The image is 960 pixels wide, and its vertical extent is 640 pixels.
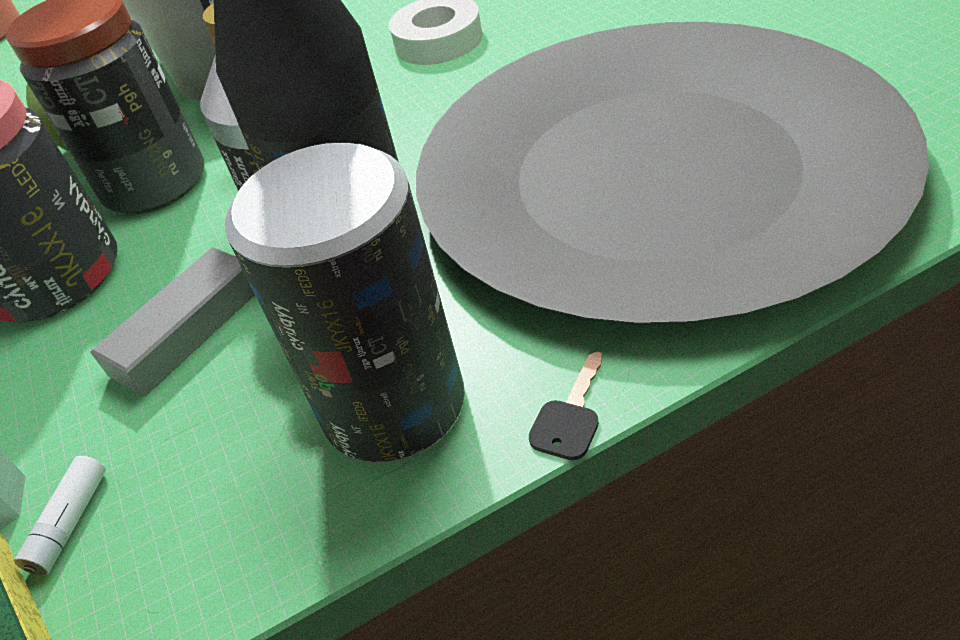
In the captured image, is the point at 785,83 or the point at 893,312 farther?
the point at 785,83

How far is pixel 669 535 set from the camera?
133.4 cm

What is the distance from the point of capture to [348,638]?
1.302 metres

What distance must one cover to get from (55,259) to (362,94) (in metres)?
0.214

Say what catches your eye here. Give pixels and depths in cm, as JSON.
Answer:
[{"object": "plate", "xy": [672, 171], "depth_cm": 45.5}]

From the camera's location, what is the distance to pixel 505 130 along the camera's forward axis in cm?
49.8

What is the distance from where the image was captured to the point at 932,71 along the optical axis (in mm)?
486

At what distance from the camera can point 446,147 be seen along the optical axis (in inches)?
19.00

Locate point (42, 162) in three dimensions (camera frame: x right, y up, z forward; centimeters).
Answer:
(-22.0, 7.9, 42.1)

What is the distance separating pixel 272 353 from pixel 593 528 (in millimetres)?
1045

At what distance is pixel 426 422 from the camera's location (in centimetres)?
34.3

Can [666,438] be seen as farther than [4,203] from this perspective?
No

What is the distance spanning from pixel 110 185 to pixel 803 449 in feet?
4.004

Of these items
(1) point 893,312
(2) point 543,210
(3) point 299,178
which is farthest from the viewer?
(2) point 543,210

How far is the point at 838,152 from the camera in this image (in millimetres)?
435

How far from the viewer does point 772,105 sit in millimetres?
478

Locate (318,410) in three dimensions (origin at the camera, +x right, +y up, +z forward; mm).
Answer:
(-66, -37, 340)

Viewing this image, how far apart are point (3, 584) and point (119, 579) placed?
0.041 metres
